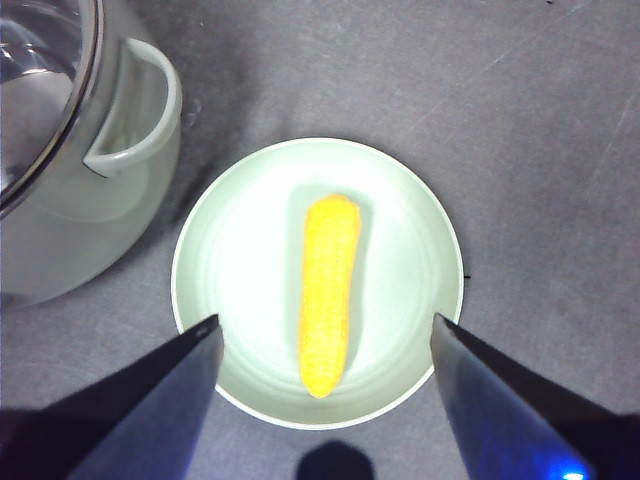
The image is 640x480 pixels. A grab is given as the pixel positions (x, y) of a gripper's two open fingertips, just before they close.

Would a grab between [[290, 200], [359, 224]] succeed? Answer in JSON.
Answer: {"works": false, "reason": "off_balance"}

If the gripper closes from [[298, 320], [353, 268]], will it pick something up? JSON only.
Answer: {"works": false, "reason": "too_narrow"}

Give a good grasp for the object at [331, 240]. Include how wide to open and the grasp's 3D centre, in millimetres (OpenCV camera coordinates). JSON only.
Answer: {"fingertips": [[288, 291], [363, 297]], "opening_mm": 54, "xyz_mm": [-2, 40, 323]}

